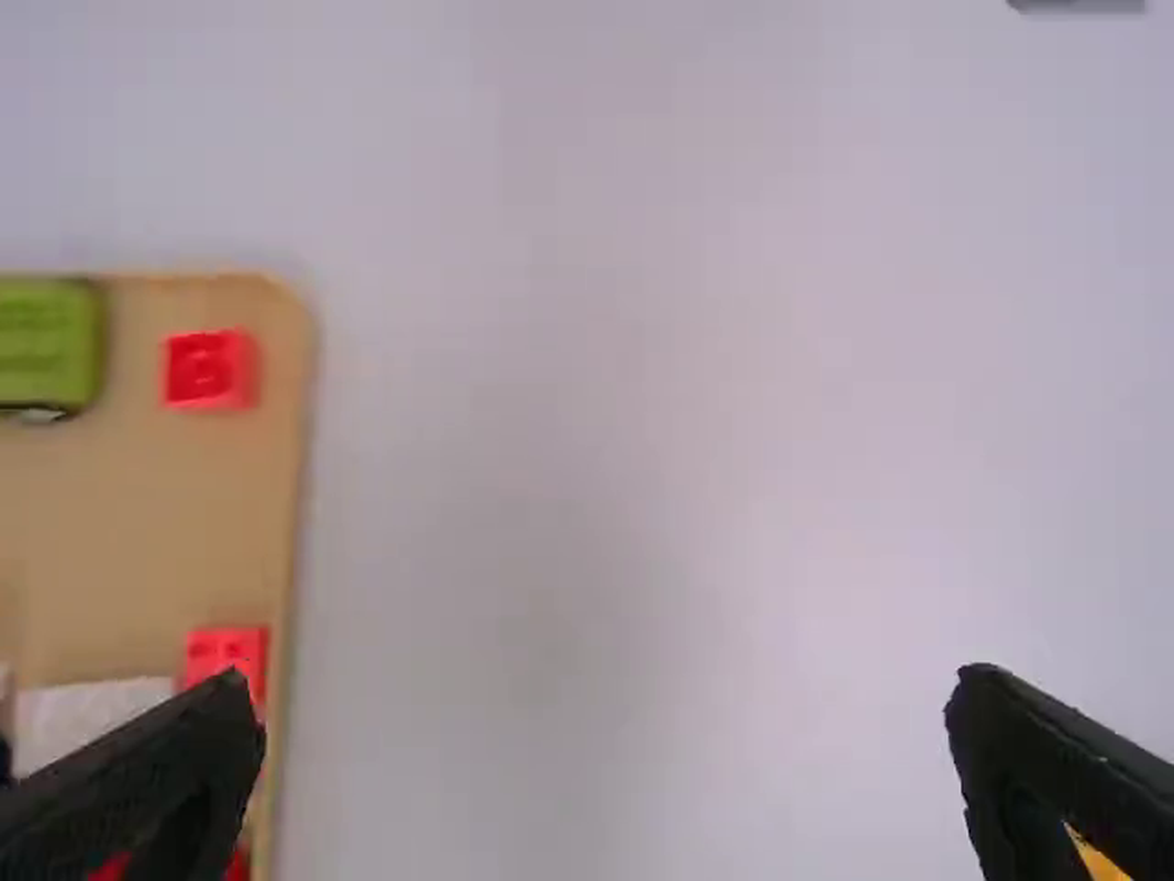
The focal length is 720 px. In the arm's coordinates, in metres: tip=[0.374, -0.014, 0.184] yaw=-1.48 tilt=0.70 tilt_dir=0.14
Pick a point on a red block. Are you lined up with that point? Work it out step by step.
Red block: at (210, 368)
Spot straight below the gripper: (627, 649)
Gap right in the picture ≈ -0.179 m
Gap up in the picture ≈ 0.118 m
Picture right, in the arm's axes = (cos(yaw), sin(yaw)) = (cos(-1.48), sin(-1.48)) = (0.091, -0.996)
Picture up, in the arm's axes = (-sin(yaw), cos(yaw)) = (0.996, 0.091)
Move = gap right × picture right + gap up × picture up = -0.179 × (0.091, -0.996) + 0.118 × (0.996, 0.091) = (0.101, 0.189) m
Target = tip + move = (0.374, -0.014) + (0.101, 0.189) = (0.475, 0.175) m
Length of the move = √(0.101² + 0.189²) = 0.214 m
Lined up (within 0.02 m)? 0.214 ≥ 0.02, so no
